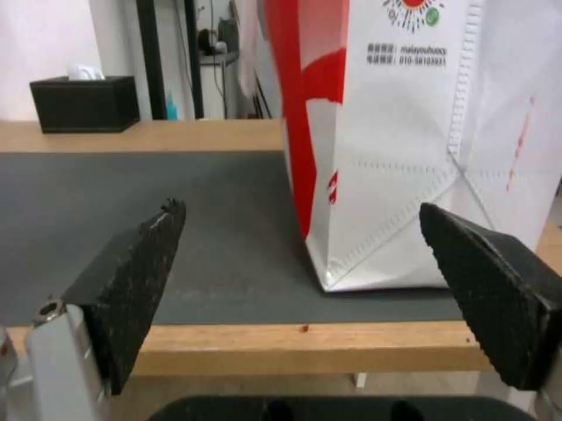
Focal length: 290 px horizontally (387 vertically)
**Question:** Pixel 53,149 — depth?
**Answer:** About 610 millimetres.

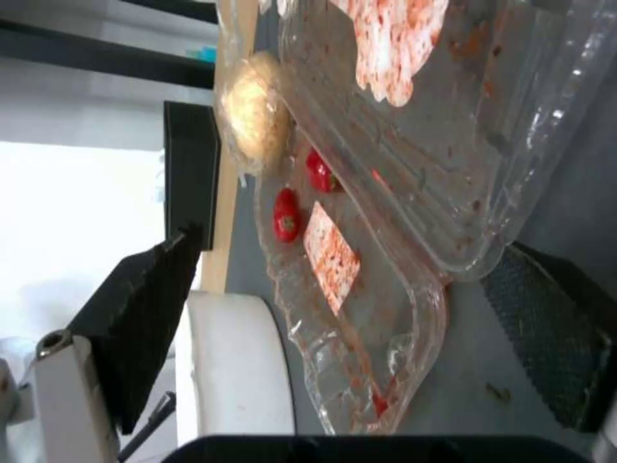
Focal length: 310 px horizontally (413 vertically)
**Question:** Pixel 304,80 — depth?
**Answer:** About 255 millimetres.

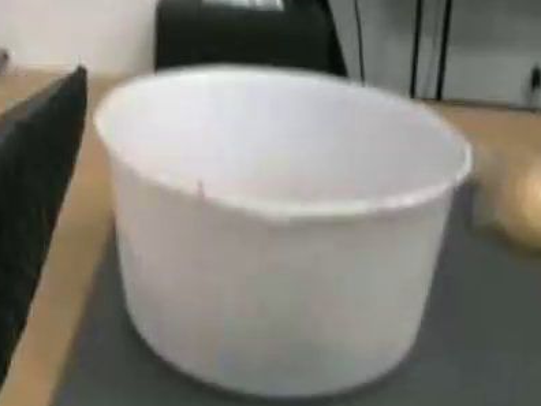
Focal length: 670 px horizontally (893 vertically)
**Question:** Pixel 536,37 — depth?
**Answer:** About 2925 millimetres.

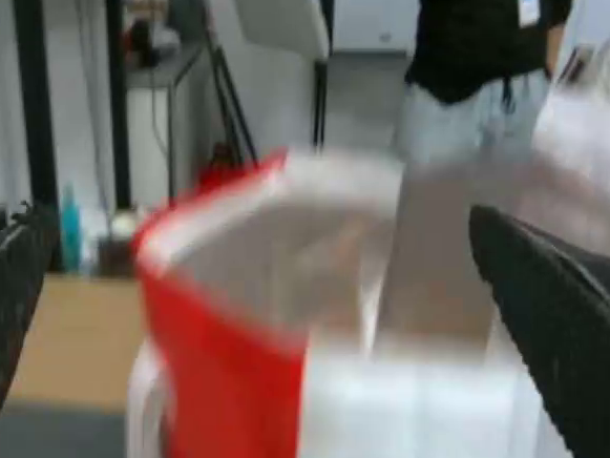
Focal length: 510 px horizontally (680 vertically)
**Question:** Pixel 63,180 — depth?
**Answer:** About 1113 millimetres.

